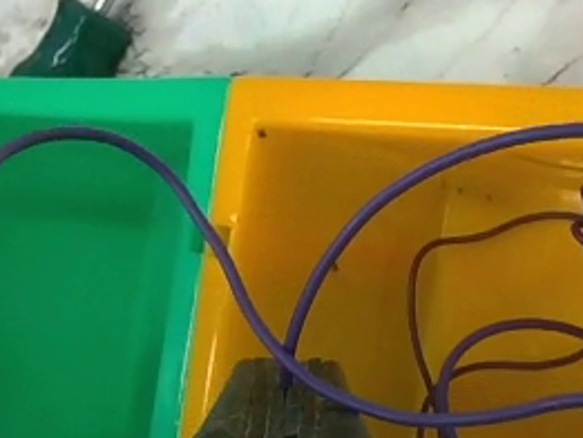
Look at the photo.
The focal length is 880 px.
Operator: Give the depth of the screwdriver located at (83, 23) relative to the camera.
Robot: 32.9 cm from the camera.
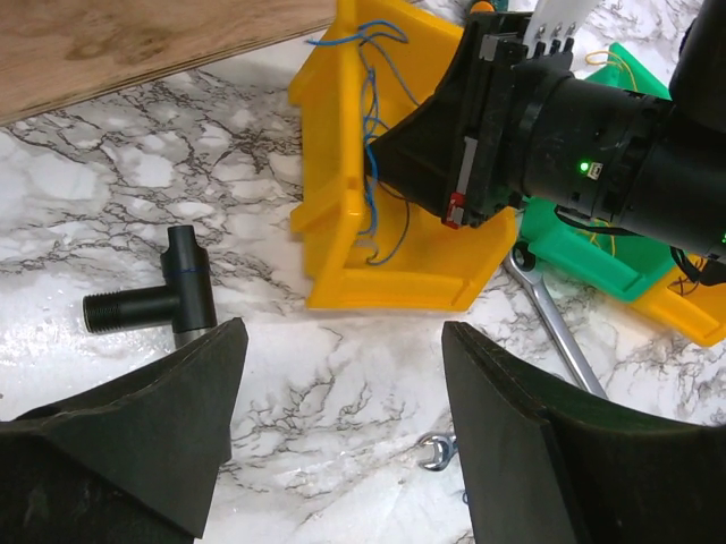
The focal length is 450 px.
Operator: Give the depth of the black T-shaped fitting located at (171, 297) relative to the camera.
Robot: 23.5 cm from the camera.
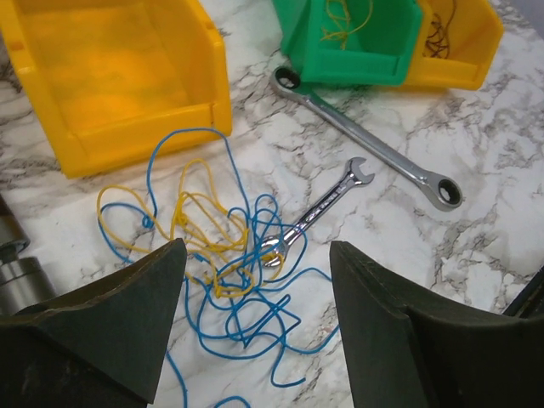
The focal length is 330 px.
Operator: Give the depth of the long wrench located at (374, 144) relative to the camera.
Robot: 33.5 cm from the camera.
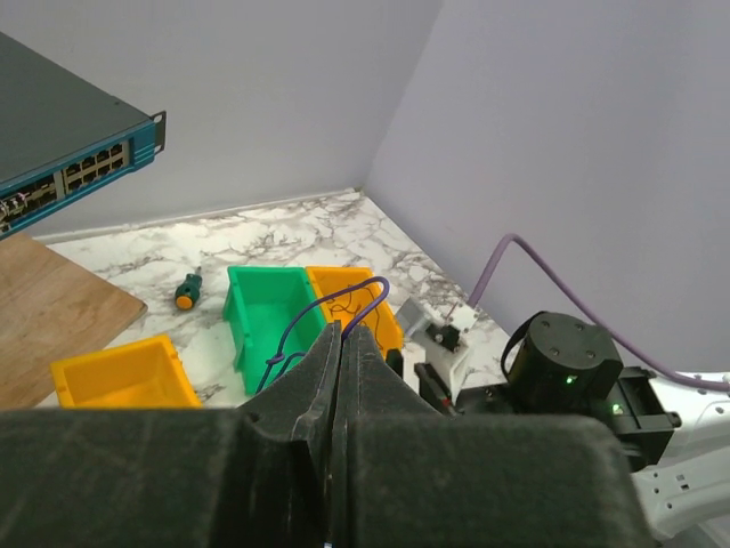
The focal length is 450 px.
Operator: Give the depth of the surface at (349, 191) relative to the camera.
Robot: 108.3 cm from the camera.
